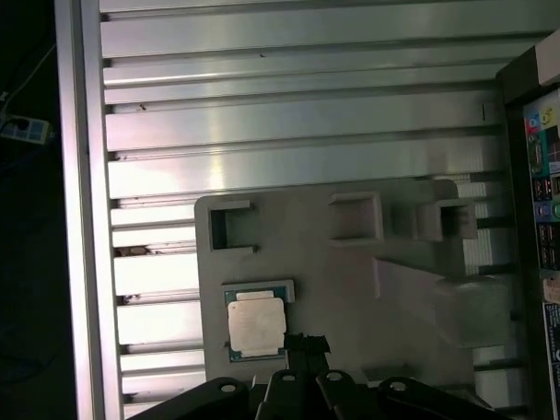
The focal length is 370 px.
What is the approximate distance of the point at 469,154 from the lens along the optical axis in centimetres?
30.7

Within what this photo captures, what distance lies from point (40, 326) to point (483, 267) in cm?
124.0

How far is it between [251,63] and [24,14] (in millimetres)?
1255

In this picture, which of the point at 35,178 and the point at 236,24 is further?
the point at 35,178

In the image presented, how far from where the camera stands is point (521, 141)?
0.948 feet

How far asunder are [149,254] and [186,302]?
0.164 feet

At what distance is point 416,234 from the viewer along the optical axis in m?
0.292

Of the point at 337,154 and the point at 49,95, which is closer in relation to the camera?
the point at 337,154

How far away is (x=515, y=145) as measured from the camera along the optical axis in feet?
0.950

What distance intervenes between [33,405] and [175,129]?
4.007 ft

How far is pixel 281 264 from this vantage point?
29.4 centimetres

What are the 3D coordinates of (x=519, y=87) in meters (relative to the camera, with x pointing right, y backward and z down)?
(0.183, -0.275, -0.094)

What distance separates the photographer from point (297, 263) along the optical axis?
29.5 centimetres

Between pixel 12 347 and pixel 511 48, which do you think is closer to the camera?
pixel 511 48

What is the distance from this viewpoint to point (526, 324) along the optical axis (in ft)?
0.940

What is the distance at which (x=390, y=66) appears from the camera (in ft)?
1.018

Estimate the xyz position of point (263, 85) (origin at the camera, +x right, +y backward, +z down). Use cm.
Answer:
(-1.4, -30.8, -10.5)

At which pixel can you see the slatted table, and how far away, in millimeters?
(293,115), 307 millimeters
